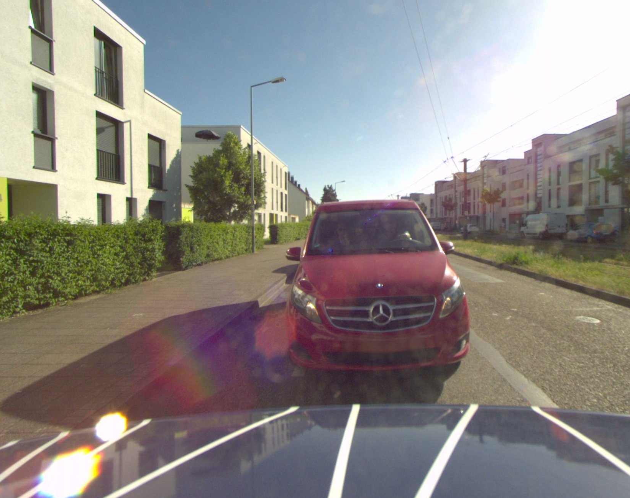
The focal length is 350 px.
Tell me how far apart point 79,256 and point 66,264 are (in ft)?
1.38

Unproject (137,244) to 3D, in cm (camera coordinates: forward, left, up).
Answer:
(883, 407, 14)

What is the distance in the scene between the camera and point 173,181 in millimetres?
17849

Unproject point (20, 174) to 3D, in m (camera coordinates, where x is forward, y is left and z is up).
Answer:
(10.16, 7.62, 2.00)

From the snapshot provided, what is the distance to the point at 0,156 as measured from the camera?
379 inches

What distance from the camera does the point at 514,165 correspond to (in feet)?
179

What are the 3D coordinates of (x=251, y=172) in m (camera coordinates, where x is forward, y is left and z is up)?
(17.48, 2.95, 3.78)

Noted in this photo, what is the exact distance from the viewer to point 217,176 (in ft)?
59.0

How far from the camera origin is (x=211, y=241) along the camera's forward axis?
43.4ft

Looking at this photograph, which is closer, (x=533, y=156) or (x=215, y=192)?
(x=215, y=192)

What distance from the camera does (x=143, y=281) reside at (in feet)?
30.6

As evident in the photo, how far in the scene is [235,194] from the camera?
58.2 feet

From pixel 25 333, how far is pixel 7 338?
21cm

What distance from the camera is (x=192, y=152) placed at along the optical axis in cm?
2493

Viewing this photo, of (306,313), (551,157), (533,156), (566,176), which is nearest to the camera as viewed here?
(306,313)

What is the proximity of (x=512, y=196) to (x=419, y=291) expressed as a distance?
2437 inches

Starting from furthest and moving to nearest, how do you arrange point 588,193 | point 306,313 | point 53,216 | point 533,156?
point 533,156
point 588,193
point 53,216
point 306,313

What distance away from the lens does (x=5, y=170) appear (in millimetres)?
9792

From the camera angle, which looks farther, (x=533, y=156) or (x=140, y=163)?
(x=533, y=156)

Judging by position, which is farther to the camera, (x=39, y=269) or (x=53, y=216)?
(x=53, y=216)

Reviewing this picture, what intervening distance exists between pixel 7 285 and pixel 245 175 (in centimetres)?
1346

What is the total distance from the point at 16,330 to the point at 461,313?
639cm

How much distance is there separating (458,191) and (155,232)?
77.0 m
